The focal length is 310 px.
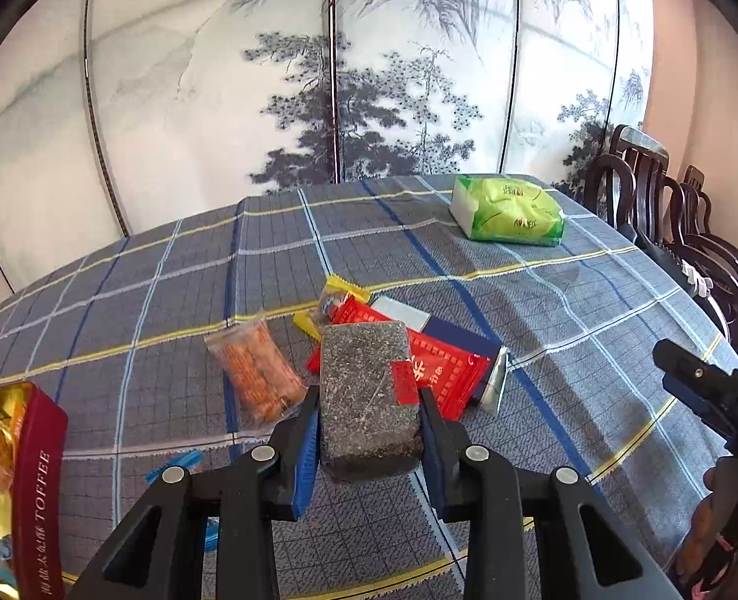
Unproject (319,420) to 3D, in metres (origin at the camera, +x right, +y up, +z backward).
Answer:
(-0.017, -0.042, -0.100)

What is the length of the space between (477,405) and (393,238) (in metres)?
0.224

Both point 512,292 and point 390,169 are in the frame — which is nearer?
point 512,292

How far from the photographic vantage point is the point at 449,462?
0.230ft

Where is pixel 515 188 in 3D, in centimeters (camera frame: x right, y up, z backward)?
(18.8, 14.6, -34.8)

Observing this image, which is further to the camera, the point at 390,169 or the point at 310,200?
the point at 390,169

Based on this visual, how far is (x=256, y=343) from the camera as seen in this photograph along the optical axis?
0.211 meters

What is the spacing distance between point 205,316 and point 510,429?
0.270 metres

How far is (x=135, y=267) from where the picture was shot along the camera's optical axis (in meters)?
0.330

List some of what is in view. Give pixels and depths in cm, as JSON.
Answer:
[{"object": "checked tablecloth", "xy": [573, 327], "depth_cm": 24.6}, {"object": "blue packet", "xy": [461, 334], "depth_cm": 22.3}, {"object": "dark speckled snack block", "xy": [366, 392], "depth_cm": 10.6}, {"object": "red packet", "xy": [448, 377], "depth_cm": 18.0}, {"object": "small blue wrapper", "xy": [192, 458], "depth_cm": 14.5}, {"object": "green tissue pack", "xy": [508, 209], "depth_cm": 32.5}]

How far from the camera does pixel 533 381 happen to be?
0.203m

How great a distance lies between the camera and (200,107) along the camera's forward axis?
432mm

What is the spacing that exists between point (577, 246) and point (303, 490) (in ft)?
1.474

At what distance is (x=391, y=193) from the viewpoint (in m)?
0.458

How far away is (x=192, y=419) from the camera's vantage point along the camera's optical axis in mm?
180

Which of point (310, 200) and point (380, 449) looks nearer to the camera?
point (380, 449)

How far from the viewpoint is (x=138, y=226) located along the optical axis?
52.8cm

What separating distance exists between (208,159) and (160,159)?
0.348ft
